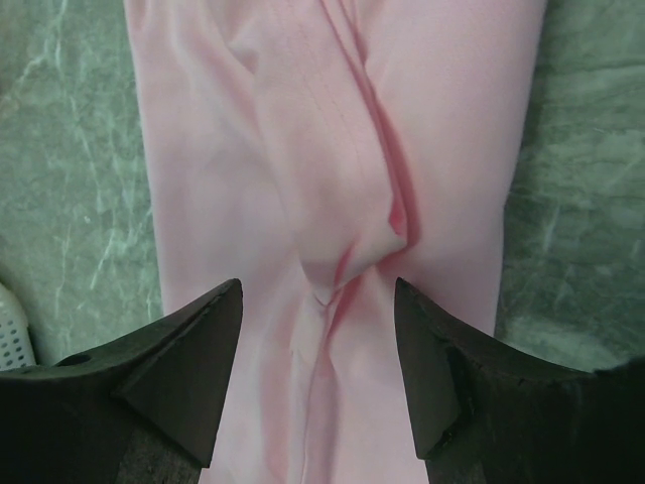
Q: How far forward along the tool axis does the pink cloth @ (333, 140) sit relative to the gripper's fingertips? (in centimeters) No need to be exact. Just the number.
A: 4
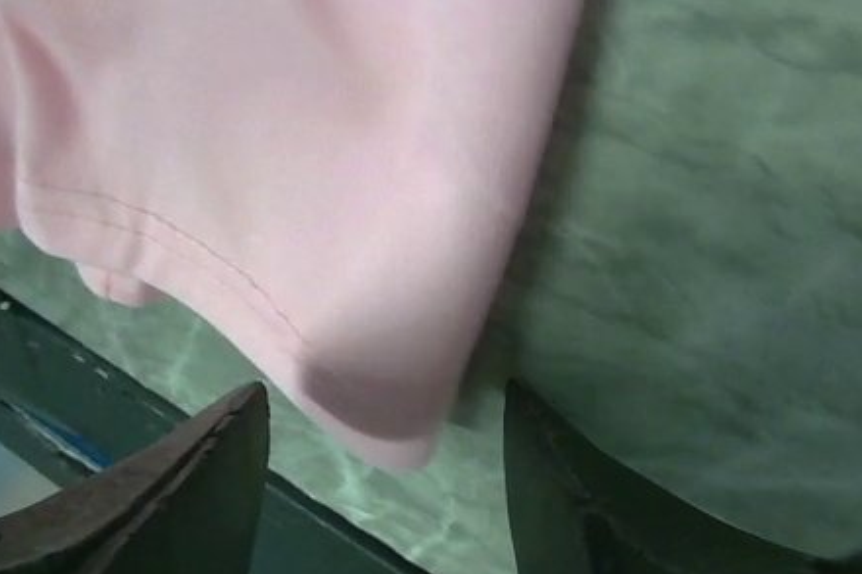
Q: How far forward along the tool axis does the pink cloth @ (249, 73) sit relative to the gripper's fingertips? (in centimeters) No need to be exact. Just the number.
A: 3
